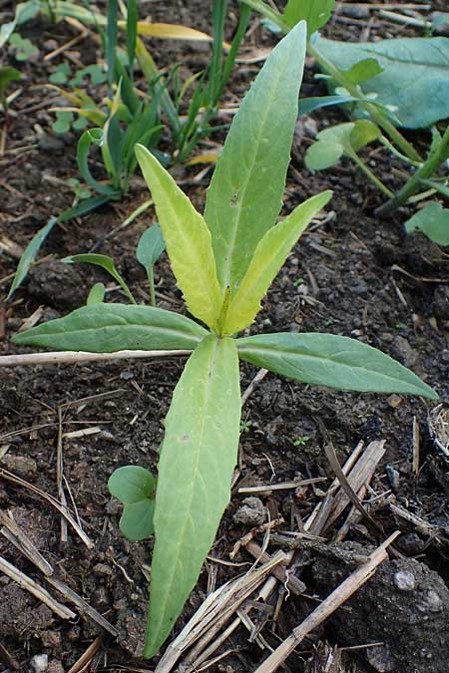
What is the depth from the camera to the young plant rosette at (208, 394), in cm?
26.6
